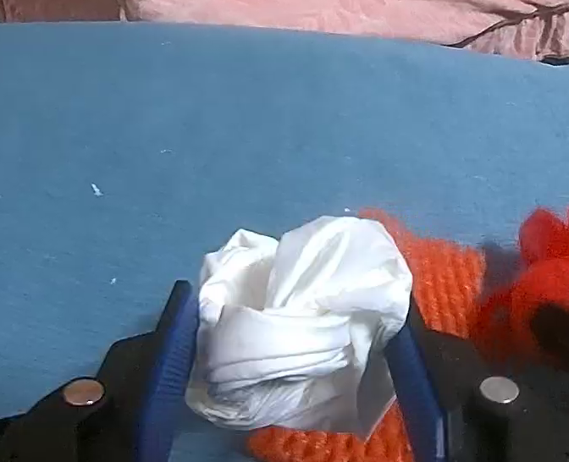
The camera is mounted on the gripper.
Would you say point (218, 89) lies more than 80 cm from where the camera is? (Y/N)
N
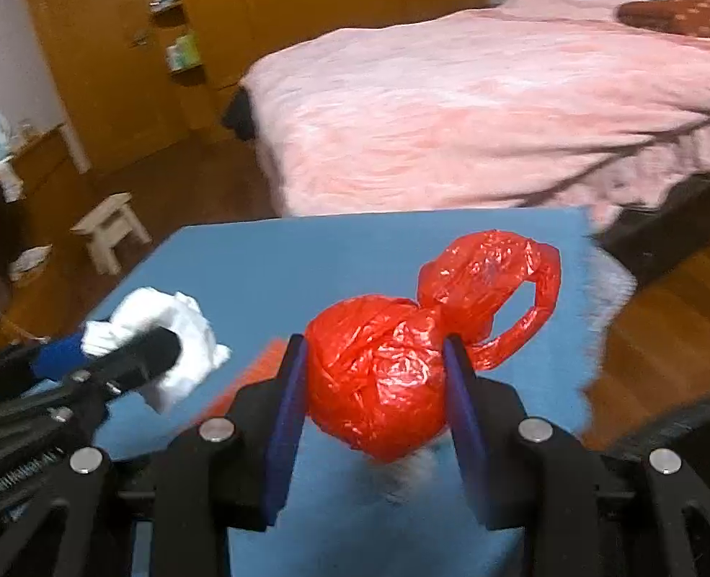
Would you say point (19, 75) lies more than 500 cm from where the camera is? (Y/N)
N
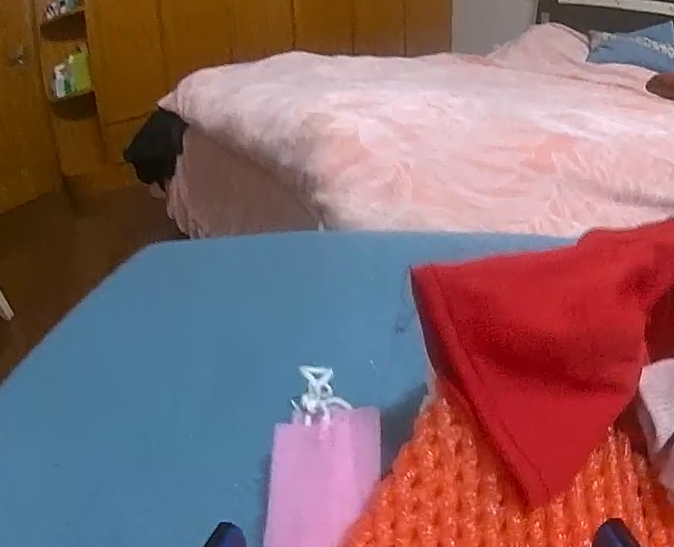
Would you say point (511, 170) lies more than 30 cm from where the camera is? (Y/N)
Y
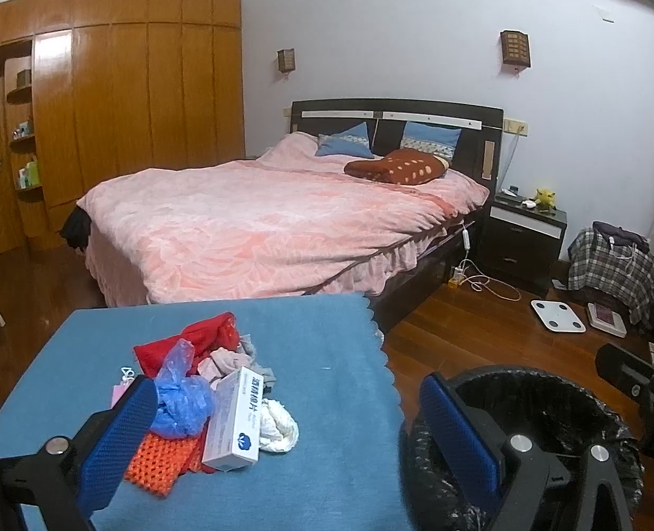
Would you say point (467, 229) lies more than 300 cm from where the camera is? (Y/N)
N
